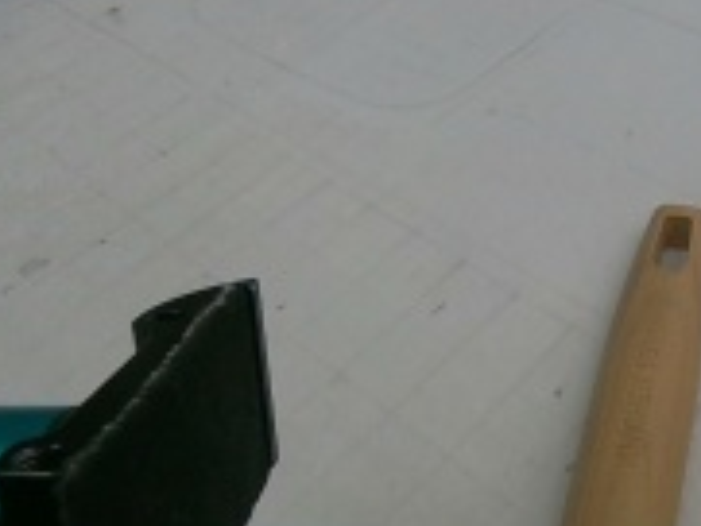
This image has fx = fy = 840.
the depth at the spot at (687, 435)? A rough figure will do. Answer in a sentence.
The spot at (687, 435) lies at roughly 0.17 m from the camera.

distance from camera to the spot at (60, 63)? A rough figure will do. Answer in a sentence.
Relative to the camera, the spot at (60, 63) sits at a depth of 0.35 m.

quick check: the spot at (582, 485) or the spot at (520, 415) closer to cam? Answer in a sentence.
In the comparison between the spot at (582, 485) and the spot at (520, 415), the closer to the camera is the spot at (582, 485).

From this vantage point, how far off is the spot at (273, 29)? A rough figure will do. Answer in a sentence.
The spot at (273, 29) appears at a camera distance of 0.34 m.

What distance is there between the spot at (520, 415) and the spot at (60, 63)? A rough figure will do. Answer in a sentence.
The Euclidean distance from the spot at (520, 415) to the spot at (60, 63) measures 0.25 m.

